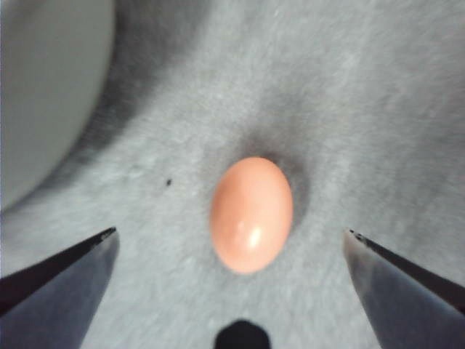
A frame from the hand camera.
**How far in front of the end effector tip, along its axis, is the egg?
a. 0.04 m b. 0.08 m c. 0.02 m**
c

